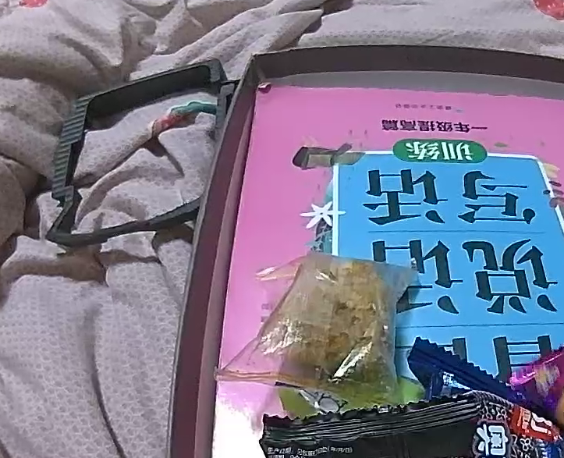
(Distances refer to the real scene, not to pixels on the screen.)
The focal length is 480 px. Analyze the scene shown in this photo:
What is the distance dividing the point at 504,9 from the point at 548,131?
0.210 meters

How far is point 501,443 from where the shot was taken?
0.128 meters

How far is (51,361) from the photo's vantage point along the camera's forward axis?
0.203 m

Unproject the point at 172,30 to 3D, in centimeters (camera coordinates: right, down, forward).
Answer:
(-9.8, -17.4, 38.5)

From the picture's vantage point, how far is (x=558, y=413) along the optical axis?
0.132 m

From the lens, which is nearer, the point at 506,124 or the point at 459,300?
the point at 459,300

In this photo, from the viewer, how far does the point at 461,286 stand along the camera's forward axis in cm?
19.8

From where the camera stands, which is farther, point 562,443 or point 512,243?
point 512,243

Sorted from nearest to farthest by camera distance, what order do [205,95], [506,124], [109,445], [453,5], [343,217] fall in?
1. [109,445]
2. [343,217]
3. [506,124]
4. [205,95]
5. [453,5]

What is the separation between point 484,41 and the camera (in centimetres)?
32.7

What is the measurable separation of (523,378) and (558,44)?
31.6 centimetres

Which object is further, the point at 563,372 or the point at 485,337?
the point at 485,337

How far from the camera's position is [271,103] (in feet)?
0.964

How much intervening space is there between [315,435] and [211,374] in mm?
90

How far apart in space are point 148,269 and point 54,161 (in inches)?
4.80

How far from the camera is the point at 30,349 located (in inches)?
8.30

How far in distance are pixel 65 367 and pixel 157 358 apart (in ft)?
0.150

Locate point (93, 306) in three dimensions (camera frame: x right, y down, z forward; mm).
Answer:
(-99, 35, 237)

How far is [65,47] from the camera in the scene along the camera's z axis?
1.006 ft

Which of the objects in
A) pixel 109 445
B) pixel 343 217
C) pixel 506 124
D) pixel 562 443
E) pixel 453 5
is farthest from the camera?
pixel 453 5

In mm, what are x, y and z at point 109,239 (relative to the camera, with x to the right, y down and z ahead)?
(-95, 1, 257)

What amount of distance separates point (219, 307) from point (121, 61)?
21.9 cm

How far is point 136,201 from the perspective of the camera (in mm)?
264
